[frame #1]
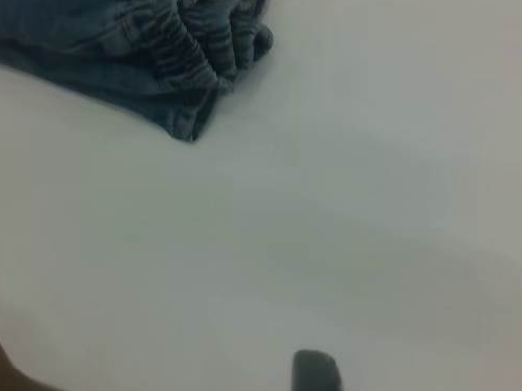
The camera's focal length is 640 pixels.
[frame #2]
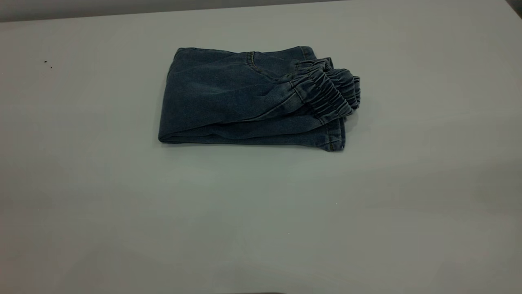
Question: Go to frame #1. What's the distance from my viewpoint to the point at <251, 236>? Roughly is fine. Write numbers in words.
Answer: Eighteen inches.

